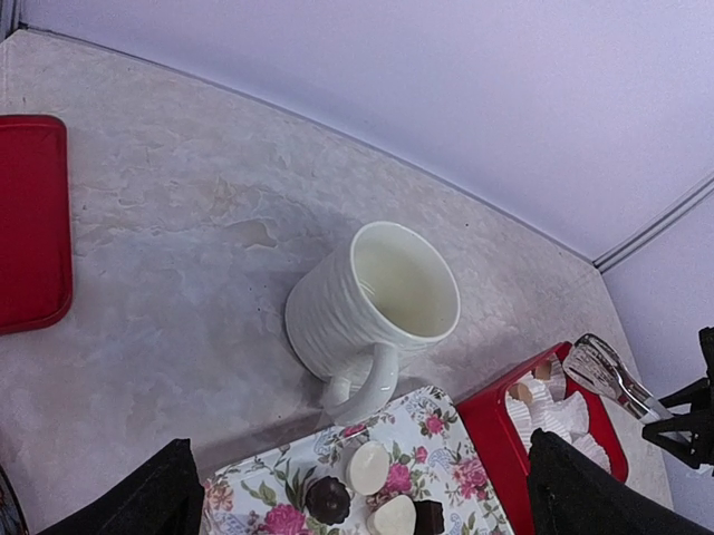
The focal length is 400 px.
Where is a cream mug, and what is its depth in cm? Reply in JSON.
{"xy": [373, 320], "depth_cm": 22.0}
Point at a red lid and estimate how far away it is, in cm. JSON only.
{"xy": [36, 245], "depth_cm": 19.5}
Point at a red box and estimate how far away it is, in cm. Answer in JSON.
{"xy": [486, 420], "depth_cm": 28.3}
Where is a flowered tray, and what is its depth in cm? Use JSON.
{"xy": [253, 495], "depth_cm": 19.8}
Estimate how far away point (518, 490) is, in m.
0.260
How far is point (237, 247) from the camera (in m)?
0.293
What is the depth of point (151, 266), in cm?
24.4
